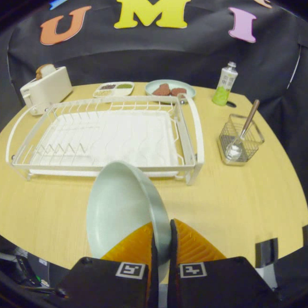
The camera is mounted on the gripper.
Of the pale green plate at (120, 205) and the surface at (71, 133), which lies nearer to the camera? the pale green plate at (120, 205)
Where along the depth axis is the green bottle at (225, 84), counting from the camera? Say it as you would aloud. forty-four centimetres
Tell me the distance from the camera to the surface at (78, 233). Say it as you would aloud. twenty-one centimetres
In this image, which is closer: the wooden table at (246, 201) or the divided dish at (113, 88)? the wooden table
